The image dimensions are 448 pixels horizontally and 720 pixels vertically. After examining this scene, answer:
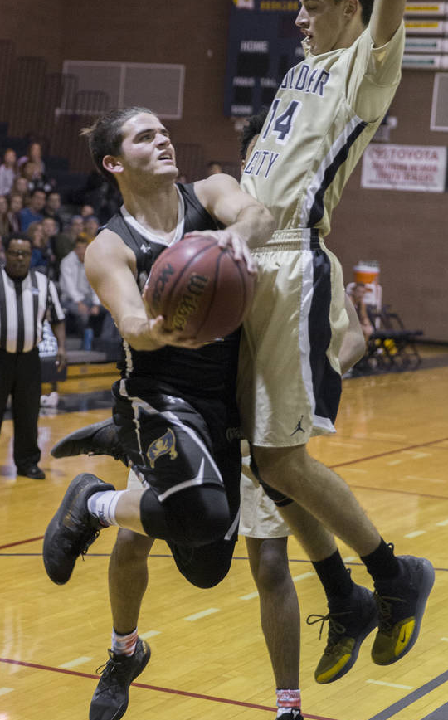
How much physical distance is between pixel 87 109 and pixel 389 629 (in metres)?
18.4

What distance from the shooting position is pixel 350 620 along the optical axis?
362cm

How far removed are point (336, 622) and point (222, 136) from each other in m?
17.9

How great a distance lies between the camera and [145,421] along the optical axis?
3.30 meters

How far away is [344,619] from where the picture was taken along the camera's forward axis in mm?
3622

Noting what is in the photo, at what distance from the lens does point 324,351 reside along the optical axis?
3.37 metres

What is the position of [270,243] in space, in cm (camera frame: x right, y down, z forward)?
(13, -34, 337)

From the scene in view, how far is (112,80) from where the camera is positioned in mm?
21482

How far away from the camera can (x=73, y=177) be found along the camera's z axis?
60.6 ft

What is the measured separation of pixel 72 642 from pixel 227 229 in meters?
2.38

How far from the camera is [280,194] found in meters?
3.36

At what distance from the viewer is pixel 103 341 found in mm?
14048

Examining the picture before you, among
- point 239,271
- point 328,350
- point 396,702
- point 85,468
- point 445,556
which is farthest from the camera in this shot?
point 85,468

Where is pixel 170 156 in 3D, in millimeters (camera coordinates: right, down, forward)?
(-158, -600, 3428)

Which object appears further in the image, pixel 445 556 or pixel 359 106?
pixel 445 556

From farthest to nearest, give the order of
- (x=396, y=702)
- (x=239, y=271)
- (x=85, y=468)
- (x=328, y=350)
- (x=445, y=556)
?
(x=85, y=468)
(x=445, y=556)
(x=396, y=702)
(x=328, y=350)
(x=239, y=271)

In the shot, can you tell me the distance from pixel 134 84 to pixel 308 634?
17.7 meters

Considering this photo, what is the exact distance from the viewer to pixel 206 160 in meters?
21.0

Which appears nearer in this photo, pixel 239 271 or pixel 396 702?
pixel 239 271

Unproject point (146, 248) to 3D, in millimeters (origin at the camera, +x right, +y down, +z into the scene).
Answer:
(-221, -317, 3304)

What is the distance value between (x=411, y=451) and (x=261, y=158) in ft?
21.8

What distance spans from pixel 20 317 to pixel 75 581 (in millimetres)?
2794

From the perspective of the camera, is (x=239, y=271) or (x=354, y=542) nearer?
(x=239, y=271)
